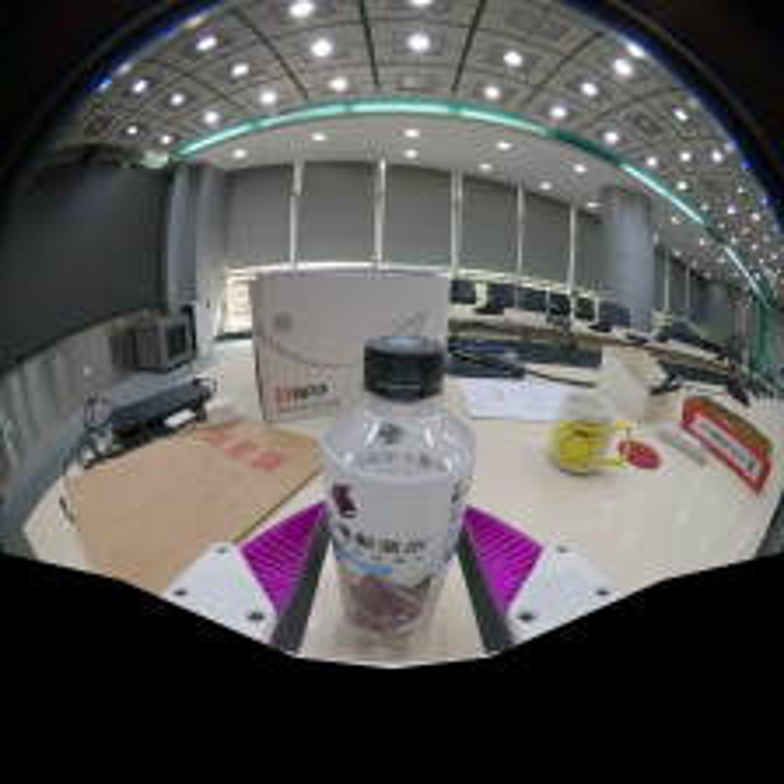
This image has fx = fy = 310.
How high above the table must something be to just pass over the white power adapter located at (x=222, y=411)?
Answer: Its top is 33 mm up.
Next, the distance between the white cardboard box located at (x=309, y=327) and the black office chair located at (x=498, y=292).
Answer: Somewhere around 5160 mm.
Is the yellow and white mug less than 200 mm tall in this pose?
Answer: Yes
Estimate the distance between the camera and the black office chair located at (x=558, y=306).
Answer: Estimated at 5079 mm.
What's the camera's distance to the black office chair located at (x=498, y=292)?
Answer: I'd say 4918 mm.
